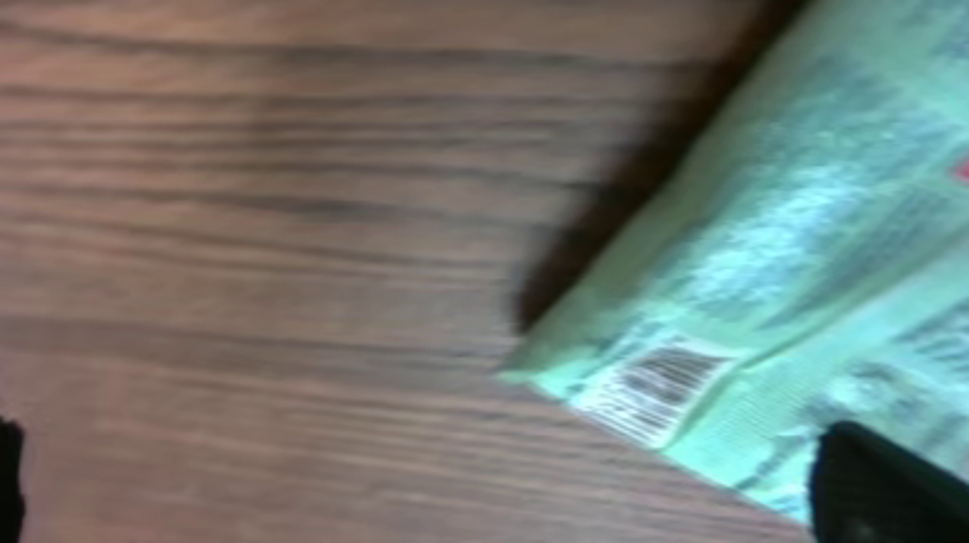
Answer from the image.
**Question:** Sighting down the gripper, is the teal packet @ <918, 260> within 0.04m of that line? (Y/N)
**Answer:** N.

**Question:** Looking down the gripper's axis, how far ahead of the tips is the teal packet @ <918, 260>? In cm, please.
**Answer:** Roughly 2.6cm ahead of the tips.

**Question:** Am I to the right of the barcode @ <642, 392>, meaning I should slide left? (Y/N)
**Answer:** N.

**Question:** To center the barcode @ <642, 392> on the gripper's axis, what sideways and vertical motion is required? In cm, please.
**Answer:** You'd move 3.6cm to the right and 2.1cm down.

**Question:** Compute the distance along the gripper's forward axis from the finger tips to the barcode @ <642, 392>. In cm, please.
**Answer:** Close to 3.7cm.

